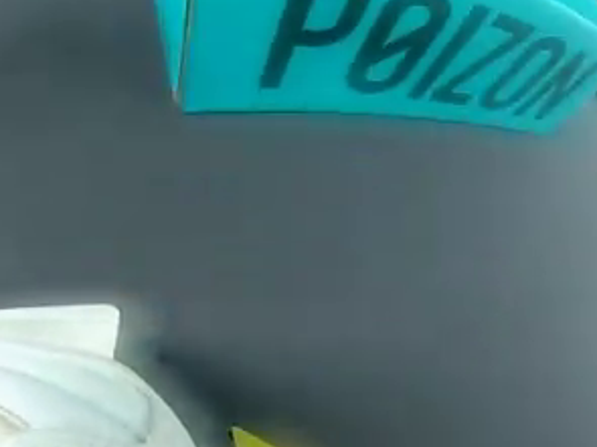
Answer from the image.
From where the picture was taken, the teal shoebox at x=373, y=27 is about 24 centimeters away.
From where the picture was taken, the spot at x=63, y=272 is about 21 centimeters away.
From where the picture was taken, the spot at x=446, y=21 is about 24 centimeters away.
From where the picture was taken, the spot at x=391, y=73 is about 28 centimeters away.
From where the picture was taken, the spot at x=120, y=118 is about 26 centimeters away.
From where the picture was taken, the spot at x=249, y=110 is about 29 centimeters away.
